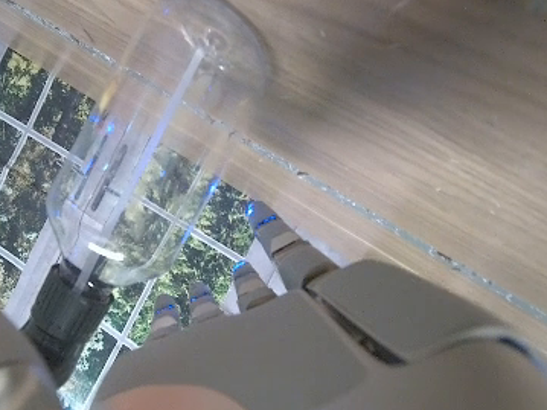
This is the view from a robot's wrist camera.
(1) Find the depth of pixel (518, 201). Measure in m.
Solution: About 0.168 m
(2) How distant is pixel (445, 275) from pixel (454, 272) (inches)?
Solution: About 1.0 in
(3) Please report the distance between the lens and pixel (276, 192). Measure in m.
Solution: About 0.416 m
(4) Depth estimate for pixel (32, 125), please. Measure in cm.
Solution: About 55.3 cm
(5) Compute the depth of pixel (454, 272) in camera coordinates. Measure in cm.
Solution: About 30.9 cm
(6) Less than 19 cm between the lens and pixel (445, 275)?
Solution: No
